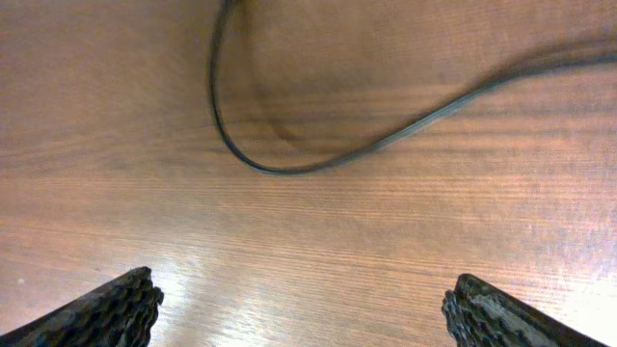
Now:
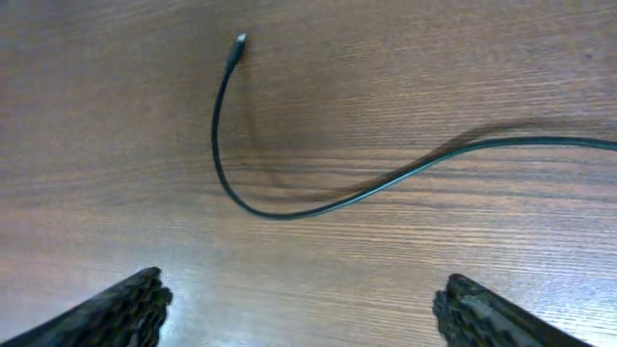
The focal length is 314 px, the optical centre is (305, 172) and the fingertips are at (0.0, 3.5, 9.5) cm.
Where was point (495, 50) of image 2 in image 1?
out of view
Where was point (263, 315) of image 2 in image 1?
[274, 281]
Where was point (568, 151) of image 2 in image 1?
out of view
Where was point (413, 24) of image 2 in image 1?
out of view
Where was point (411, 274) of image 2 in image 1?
[438, 232]
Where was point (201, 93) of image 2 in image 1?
[197, 39]
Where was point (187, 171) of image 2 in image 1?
[187, 127]
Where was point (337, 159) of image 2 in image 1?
[351, 103]
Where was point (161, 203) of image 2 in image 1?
[162, 164]
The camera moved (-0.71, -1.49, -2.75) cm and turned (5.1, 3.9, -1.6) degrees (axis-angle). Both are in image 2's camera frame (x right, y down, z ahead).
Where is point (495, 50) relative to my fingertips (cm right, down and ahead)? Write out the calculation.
In image 1: out of view, so can't triangulate
Depth ≈ 19.0 cm
Right of the camera ≈ 11.6 cm
Down from the camera ≈ -7.5 cm
From the fingertips = (right, down, depth) - fingertips = (11.6, -7.5, 19.0) - (0.0, 3.5, 9.5) = (11.6, -11.0, 9.5) cm
Would closing now pinch that exact spot? no
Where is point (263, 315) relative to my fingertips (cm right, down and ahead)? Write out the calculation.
In image 1: (274, 281)
Lens distortion: small
Without the rotation = (274, 281) rotated by (-5.1, -3.9, 1.6) degrees = (247, 313)
Parallax in x = 247 - 263 = -16 px
Pixels from centre = 247 - 305 = -58 px
Depth = (focal length * move right - pixels from centre * move ahead) / parallax = (314 * (-0.71) - (-58) * (-2.75)) / (-16) = (-222.94 - 159.5) / (-16) = -382.44 / (-16) = 23.9 cm
Right of the camera = (x - centre x) * depth / focal length = (263 - 305) * 23.9 / 314 = -3.2 cm
Down from the camera = (y - centre y) * depth / focal length = (315 - 172) * 23.9 / 314 = 10.9 cm
From the fingertips = (right, down, depth) - fingertips = (-3.2, 10.9, 23.9) - (0.0, 3.5, 9.5) = (-3.2, 7.4, 14.4) cm
Would closing now pinch that exact spot? no
